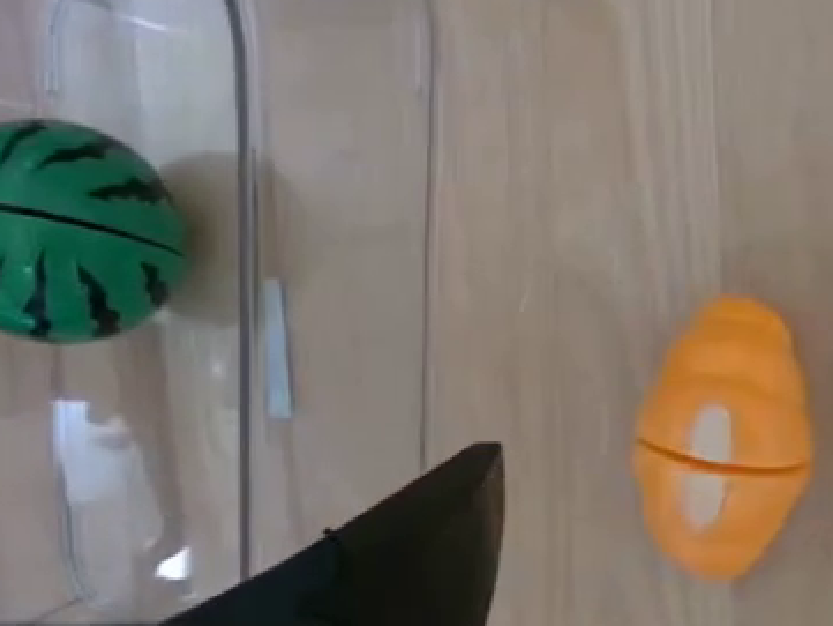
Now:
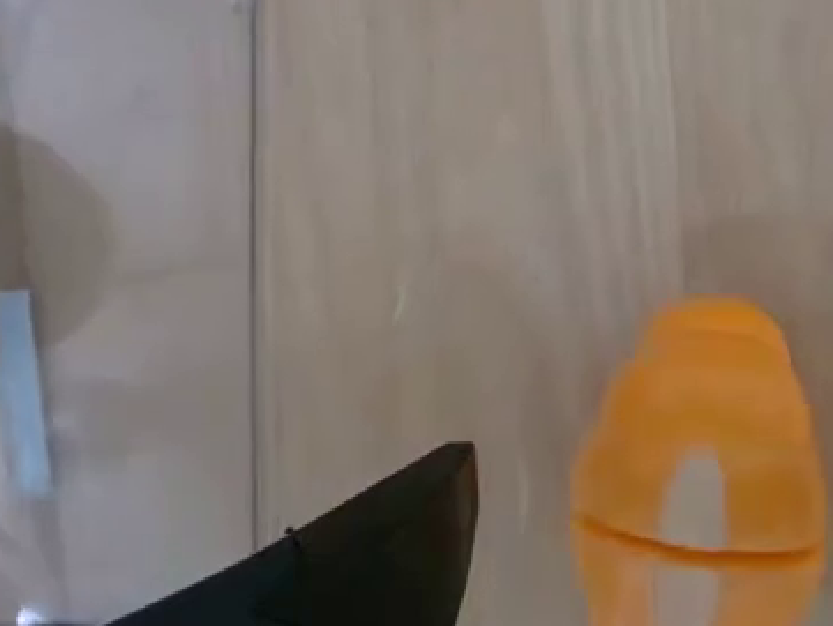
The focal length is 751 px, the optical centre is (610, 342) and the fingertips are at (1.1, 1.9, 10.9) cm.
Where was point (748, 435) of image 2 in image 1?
[755, 390]
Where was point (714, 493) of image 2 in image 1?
[726, 426]
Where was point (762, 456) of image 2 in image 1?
[763, 404]
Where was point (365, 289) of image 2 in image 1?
[500, 289]
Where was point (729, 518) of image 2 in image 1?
[734, 443]
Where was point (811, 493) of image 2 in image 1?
[798, 430]
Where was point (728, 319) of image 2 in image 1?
[748, 313]
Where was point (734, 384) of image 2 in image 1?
[746, 357]
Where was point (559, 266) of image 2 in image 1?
[635, 275]
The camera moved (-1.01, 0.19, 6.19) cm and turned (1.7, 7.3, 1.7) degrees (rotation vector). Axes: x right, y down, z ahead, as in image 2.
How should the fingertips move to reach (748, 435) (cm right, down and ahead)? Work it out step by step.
Match in image 1: (755, 390)
Lens distortion: small
Corrected for the turn = (755, 390) rotated by (-1.7, -7.3, -1.7) degrees = (659, 409)
Disparity in x = 659 - 748 = -89 px
Pixels from centre = 659 - 610 = 49 px
Depth = (focal length * move right - pixels from centre * move ahead) / disparity = (751 * (-1.01) - 49 * 6.19) / (-89) = (-758.51 - 303.31) / (-89) = -1061.82 / (-89) = 11.9 cm
Right of the camera = (x - centre x) * depth / focal length = (748 - 610) * 11.9 / 751 = 2.2 cm
Down from the camera = (y - centre y) * depth / focal length = (435 - 342) * 11.9 / 751 = 1.5 cm
Offset = (right, down, depth) - fingertips = (2.2, 1.5, 11.9) - (1.1, 1.9, 10.9) = (1.1, -0.4, 1.0) cm
Between the fingers? maybe
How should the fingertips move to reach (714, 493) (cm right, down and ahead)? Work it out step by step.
Match in image 1: (726, 426)
Lens distortion: small
Corrected for the turn = (726, 426) rotated by (-1.7, -7.3, -1.7) degrees = (632, 446)
Disparity in x = 632 - 714 = -82 px
Pixels from centre = 632 - 610 = 22 px
Depth = (focal length * move right - pixels from centre * move ahead) / disparity = (751 * (-1.01) - 22 * 6.19) / (-82) = (-758.51 - 136.18) / (-82) = -894.69 / (-82) = 10.9 cm
Right of the camera = (x - centre x) * depth / focal length = (714 - 610) * 10.9 / 751 = 1.5 cm
Down from the camera = (y - centre y) * depth / focal length = (493 - 342) * 10.9 / 751 = 2.2 cm
Offset = (right, down, depth) - fingertips = (1.5, 2.2, 10.9) - (1.1, 1.9, 10.9) = (0.4, 0.3, 0.0) cm
Between the fingers? yes
